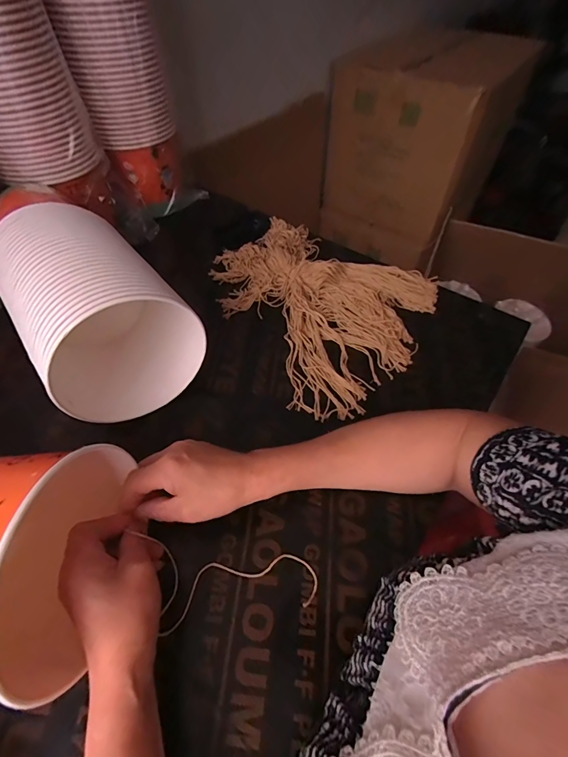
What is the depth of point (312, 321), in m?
0.53
